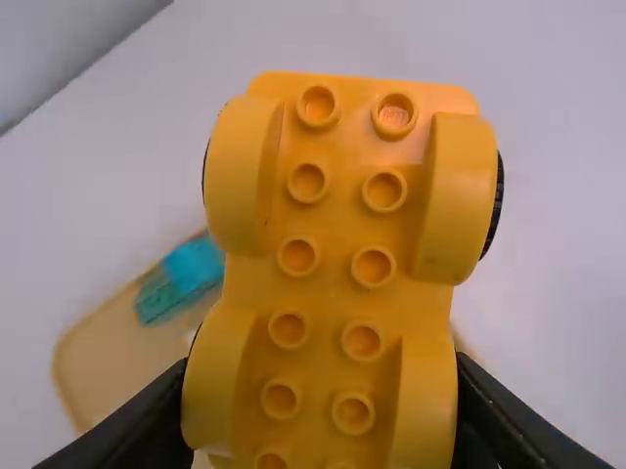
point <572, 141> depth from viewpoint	261 mm
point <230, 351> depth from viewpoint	72 mm
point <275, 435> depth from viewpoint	76 mm
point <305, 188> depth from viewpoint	75 mm
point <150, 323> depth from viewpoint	291 mm
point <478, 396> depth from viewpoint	68 mm
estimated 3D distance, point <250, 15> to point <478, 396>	340 mm
